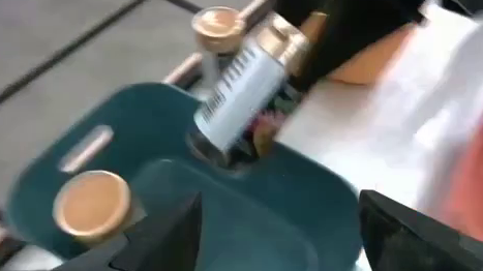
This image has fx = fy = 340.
To grasp the tan lid at (91, 203), the gripper must open about 6 cm.
From where the picture was taken, the tan lid at (91, 203) is about 27 cm away.
